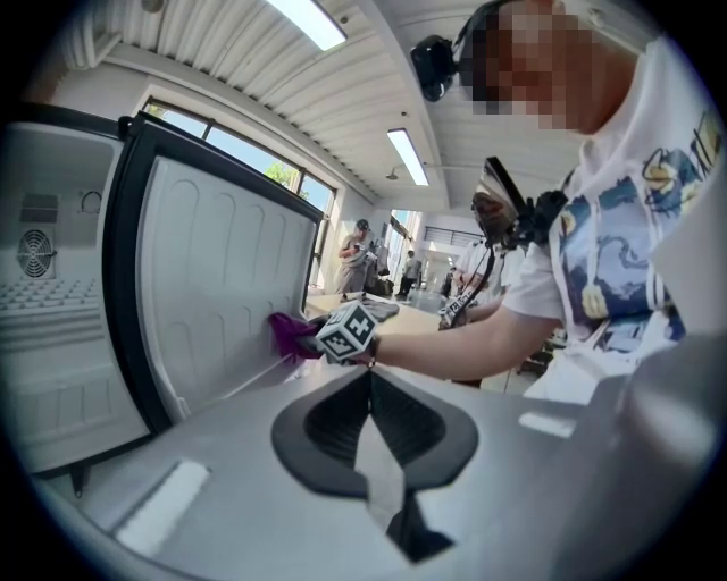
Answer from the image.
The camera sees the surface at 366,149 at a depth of 217.5cm.
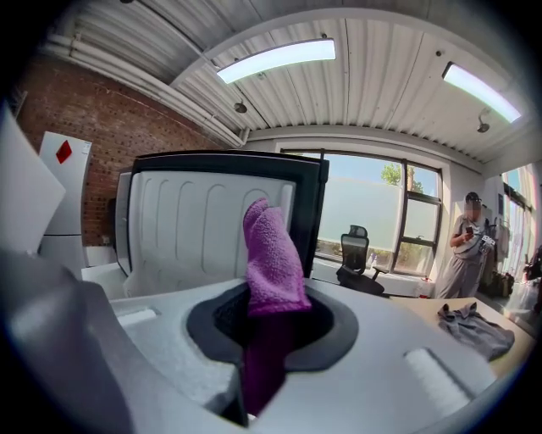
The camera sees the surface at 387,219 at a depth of 189.0cm.
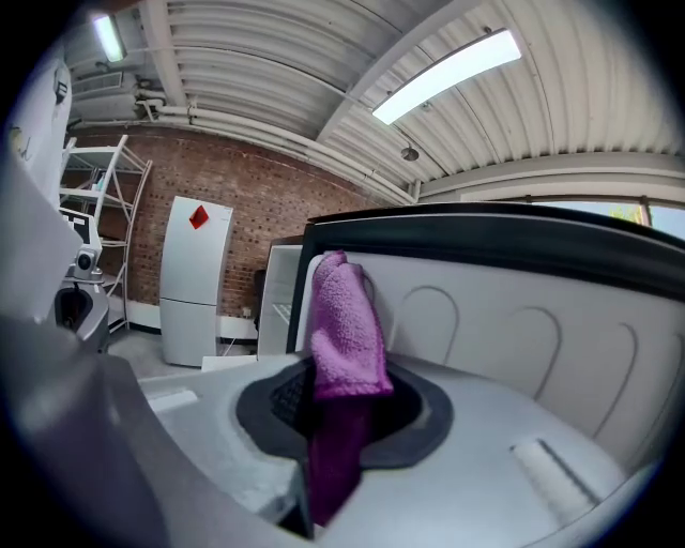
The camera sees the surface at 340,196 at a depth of 214.5cm.
